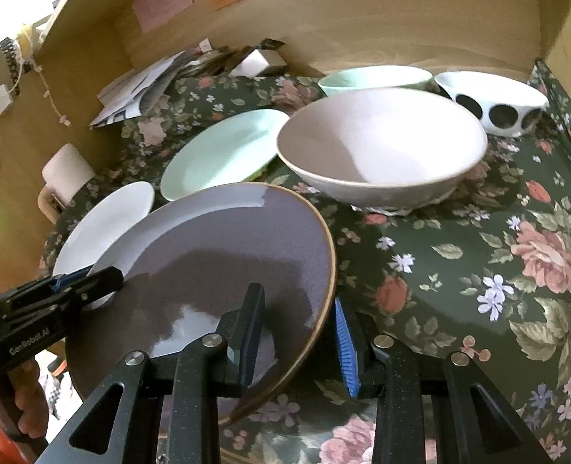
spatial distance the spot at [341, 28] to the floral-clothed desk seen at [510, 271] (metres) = 0.379
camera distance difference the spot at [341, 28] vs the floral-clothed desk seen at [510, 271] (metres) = 0.181
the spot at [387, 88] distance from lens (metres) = 0.207
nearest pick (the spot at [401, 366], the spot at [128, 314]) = spot at [401, 366]
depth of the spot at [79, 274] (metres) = 0.165
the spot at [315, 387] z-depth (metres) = 0.117
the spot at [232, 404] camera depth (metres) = 0.088
